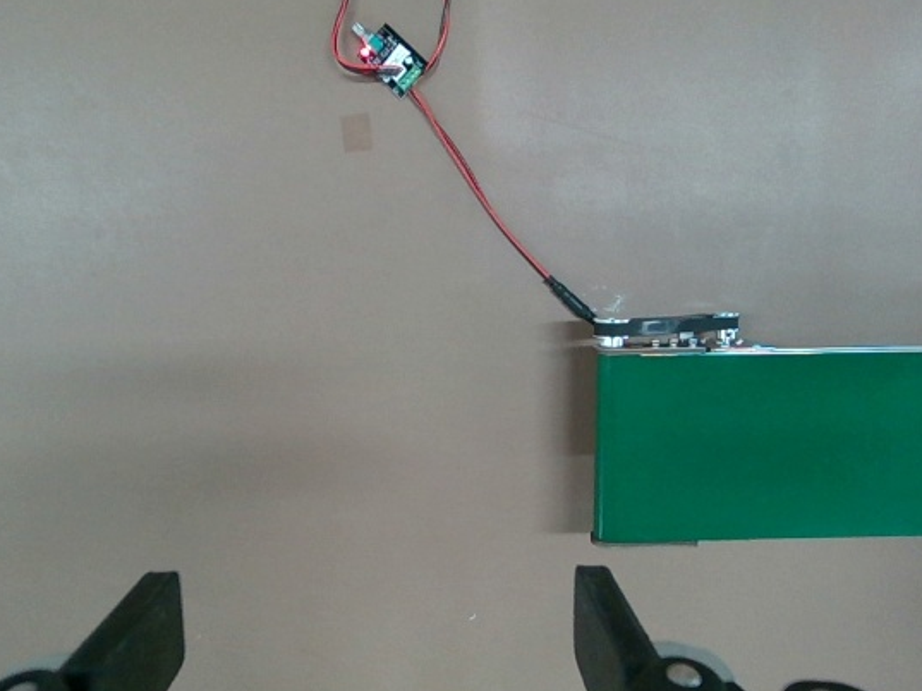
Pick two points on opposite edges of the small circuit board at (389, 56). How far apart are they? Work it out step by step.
Actual span: about 6.5 cm
Opposite edges: (357, 24), (414, 81)
Apparent span = sqrt((414 - 357)^2 + (81 - 24)^2) = 81 px
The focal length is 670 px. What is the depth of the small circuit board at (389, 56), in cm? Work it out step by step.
Distance from the camera = focal length * actual span / apparent span = 670 * 6.5 / 81 = 53.8 cm
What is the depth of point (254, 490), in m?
0.588
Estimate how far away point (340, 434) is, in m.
0.581
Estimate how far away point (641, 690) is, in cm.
10.4
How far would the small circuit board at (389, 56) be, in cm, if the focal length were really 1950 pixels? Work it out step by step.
Distance from the camera = focal length * actual span / apparent span = 1950 * 6.5 / 81 = 156.5 cm
